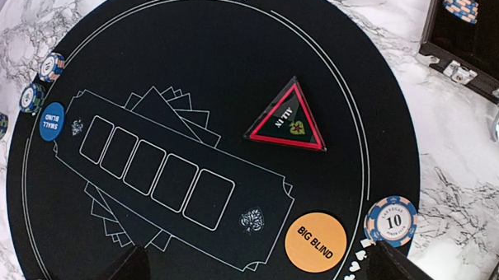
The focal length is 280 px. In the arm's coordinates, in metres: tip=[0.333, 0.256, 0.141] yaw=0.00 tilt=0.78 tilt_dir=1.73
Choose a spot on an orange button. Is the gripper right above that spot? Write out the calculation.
Orange button: pixel (316, 237)
Spot straight below the gripper: (283, 233)
Offset right in the picture ≈ 0.026 m
Offset up in the picture ≈ -0.004 m
Picture right, in the arm's axes = (cos(yaw), sin(yaw)) = (cos(0.00), sin(0.00)) = (1.000, 0.000)
Picture up, in the arm's axes = (-sin(yaw), cos(yaw)) = (0.000, 1.000)
Move = offset right × picture right + offset up × picture up = 0.026 × (1.000, 0.000) + (-0.004) × (0.000, 1.000) = (0.026, -0.004) m
Target = tip + move = (0.333, 0.256) + (0.026, -0.004) = (0.359, 0.252) m
Distance to move = √(0.026² + (-0.004)²) = 0.026 m
Lined up (within 0.02 m)? 0.026 ≥ 0.02, so no
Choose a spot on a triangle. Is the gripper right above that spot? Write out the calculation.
Triangle: pixel (286, 123)
Spot straight below the gripper: (283, 233)
Offset right in the picture ≈ 0.005 m
Offset up in the picture ≈ 0.090 m
Picture right, in the arm's axes = (cos(yaw), sin(yaw)) = (cos(0.00), sin(0.00)) = (1.000, 0.000)
Picture up, in the arm's axes = (-sin(yaw), cos(yaw)) = (0.000, 1.000)
Move = offset right × picture right + offset up × picture up = 0.005 × (1.000, 0.000) + 0.090 × (0.000, 1.000) = (0.005, 0.090) m
Target = tip + move = (0.333, 0.256) + (0.005, 0.090) = (0.338, 0.346) m
Distance to move = √(0.005² + 0.090²) = 0.090 m
Lined up (within 0.02 m)? 0.090 ≥ 0.02, so no
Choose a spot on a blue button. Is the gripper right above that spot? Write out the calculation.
Blue button: pixel (52, 119)
Spot straight below the gripper: (283, 233)
Offset right in the picture ≈ -0.272 m
Offset up in the picture ≈ 0.112 m
Picture right, in the arm's axes = (cos(yaw), sin(yaw)) = (cos(0.00), sin(0.00)) = (1.000, 0.000)
Picture up, in the arm's axes = (-sin(yaw), cos(yaw)) = (0.000, 1.000)
Move = offset right × picture right + offset up × picture up = -0.272 × (1.000, 0.000) + 0.112 × (0.000, 1.000) = (-0.272, 0.112) m
Target = tip + move = (0.333, 0.256) + (-0.272, 0.112) = (0.061, 0.368) m
Distance to move = √((-0.272)² + 0.112²) = 0.294 m
Lined up (within 0.02 m)? 0.294 ≥ 0.02, so no
